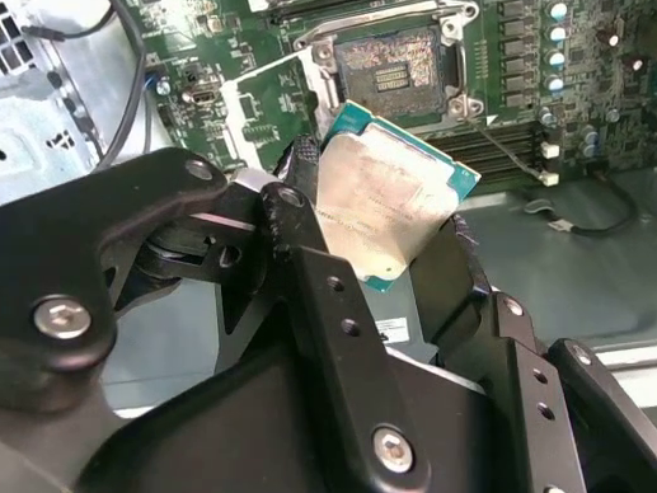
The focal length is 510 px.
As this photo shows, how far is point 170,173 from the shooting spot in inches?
3.87

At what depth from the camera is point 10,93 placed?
22.5 centimetres

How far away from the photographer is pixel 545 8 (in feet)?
0.86

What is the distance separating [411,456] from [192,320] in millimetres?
252

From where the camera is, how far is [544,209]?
0.31 meters

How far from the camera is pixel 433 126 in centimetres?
30.5

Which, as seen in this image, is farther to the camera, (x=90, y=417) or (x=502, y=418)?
(x=502, y=418)

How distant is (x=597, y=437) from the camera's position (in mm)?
97

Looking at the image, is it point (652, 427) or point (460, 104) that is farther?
point (460, 104)

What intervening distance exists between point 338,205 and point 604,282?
18.1 centimetres

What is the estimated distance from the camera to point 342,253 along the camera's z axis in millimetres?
156

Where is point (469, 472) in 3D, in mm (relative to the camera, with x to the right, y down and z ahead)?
(20, 33, 73)

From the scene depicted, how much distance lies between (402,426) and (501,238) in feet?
0.85

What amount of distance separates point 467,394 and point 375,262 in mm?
73

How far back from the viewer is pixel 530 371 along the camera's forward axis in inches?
3.65

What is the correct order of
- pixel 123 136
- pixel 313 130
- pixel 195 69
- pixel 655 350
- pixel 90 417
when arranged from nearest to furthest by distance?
pixel 90 417
pixel 655 350
pixel 123 136
pixel 195 69
pixel 313 130

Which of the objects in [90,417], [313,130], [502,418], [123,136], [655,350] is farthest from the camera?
[313,130]

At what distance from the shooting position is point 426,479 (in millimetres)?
62

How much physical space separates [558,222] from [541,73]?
0.291ft

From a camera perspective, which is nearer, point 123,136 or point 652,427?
point 652,427

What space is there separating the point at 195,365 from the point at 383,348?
0.21 m

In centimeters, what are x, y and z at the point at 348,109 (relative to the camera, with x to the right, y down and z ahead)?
(0.5, -3.6, 13.2)

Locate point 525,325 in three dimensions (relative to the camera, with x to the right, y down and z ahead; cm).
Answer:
(4.4, 1.8, 11.3)
